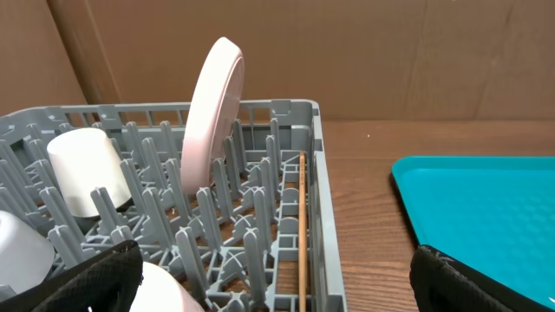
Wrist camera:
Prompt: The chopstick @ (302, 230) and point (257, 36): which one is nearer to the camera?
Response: The chopstick @ (302, 230), by the look of it.

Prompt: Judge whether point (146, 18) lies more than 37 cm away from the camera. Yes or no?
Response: yes

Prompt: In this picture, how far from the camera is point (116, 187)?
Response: Roughly 12.9 in.

